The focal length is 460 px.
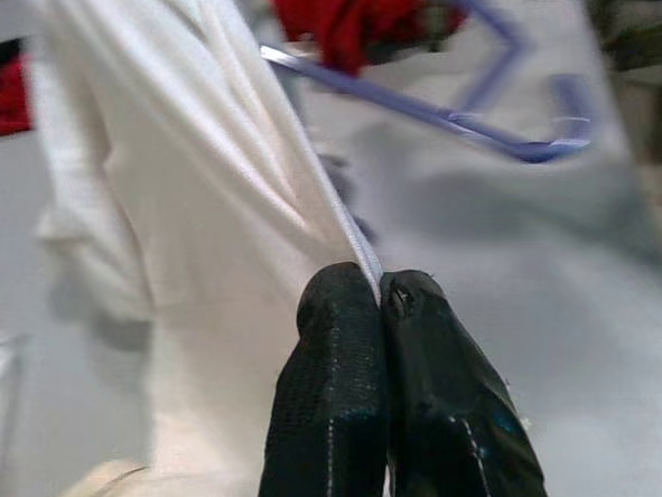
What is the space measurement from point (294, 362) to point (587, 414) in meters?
0.20

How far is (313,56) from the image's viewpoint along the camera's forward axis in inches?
16.95

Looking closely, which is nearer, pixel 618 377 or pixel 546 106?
pixel 618 377

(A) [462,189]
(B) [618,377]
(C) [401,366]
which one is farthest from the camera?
(A) [462,189]

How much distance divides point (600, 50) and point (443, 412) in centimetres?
40.3

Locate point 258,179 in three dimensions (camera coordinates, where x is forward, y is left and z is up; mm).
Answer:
(112, 18, 17)

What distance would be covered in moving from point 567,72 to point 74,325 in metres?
0.41

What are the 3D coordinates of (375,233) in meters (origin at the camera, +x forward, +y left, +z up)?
(0.312, -0.030, 0.010)

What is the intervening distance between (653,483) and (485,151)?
0.709 feet

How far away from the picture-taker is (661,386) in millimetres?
214

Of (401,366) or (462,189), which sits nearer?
(401,366)

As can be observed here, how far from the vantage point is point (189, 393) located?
26.7 cm

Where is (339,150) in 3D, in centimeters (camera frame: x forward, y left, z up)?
(36.9, -0.7, 7.8)

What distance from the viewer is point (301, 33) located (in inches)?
17.61

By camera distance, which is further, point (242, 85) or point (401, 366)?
point (242, 85)

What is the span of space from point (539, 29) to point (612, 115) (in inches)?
5.02

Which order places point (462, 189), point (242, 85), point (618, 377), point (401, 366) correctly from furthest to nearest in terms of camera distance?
point (462, 189) > point (618, 377) > point (242, 85) > point (401, 366)

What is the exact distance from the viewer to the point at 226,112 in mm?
119

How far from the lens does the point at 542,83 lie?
0.35 meters

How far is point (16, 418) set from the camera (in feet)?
0.96

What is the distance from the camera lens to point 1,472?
269mm

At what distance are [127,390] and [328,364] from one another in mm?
265

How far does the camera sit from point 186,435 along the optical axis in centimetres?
25.4
